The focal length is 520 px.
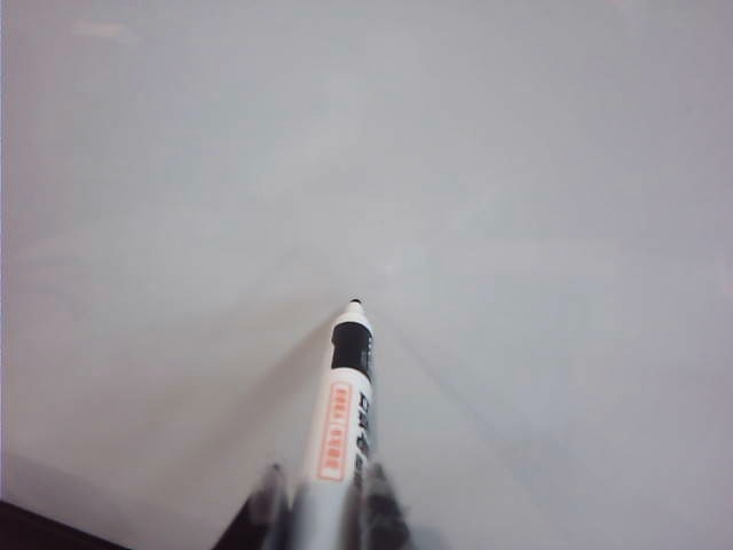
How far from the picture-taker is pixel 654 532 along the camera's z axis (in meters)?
0.193

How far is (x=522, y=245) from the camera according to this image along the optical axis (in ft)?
0.566

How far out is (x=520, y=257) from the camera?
174 mm

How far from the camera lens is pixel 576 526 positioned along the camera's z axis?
20.1cm

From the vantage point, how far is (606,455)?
186mm

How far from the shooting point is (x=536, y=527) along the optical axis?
205 millimetres
